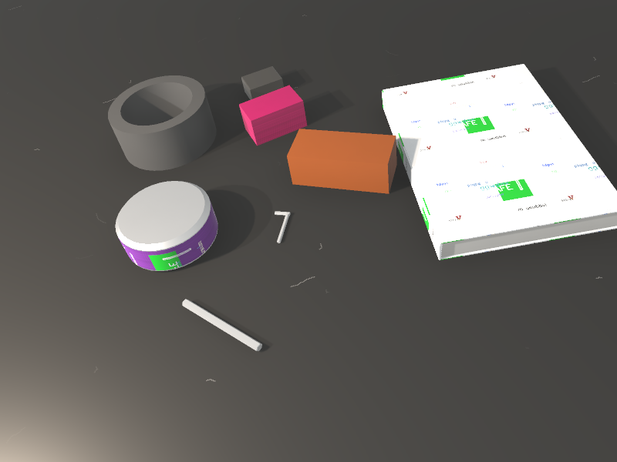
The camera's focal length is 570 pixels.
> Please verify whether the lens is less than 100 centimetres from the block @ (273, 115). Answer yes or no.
Yes
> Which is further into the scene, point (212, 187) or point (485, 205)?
Point (212, 187)
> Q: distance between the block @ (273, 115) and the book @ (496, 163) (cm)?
22.5 centimetres
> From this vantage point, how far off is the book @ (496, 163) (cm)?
50.6 centimetres
